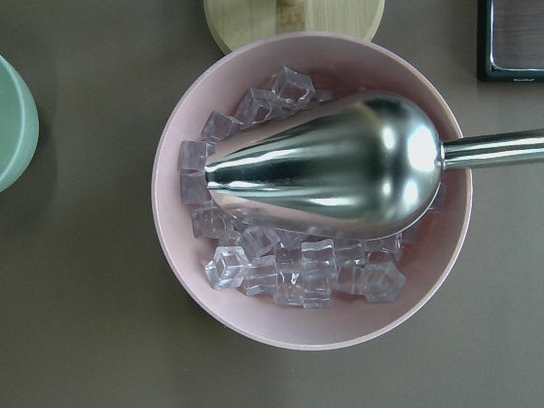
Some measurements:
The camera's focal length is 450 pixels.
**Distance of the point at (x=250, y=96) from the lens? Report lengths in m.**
It's 0.32 m away.

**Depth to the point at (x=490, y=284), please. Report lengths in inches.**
14 in or so.

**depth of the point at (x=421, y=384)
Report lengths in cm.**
It's 37 cm away.

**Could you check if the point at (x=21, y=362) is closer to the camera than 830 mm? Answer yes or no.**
yes

